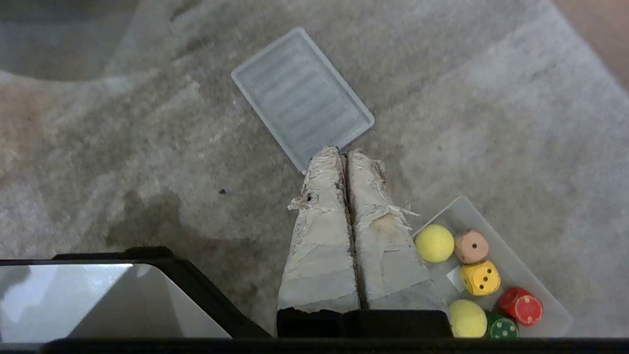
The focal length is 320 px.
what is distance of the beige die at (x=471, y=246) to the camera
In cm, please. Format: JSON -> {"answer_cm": 53.5}
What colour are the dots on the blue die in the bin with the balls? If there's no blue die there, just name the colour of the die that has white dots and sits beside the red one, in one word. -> Green
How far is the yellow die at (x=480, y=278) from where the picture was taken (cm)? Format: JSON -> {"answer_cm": 52.5}
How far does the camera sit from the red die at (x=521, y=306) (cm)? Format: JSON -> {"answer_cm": 51.4}
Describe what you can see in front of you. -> Your two worn, tape-wrapped gripper fingers point over a mottled grey surface. Ahead of them is an empty-looking pale, translucent rectangular tray with ridges, and to the right is a clear bin holding yellow balls and several coloured dice. Part of a black-framed object with a pale panel shows at the lower left.
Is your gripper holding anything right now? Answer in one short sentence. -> No, the gripper's taped fingers are closed together with no object visible between them.
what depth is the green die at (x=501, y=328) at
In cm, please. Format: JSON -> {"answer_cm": 51.0}
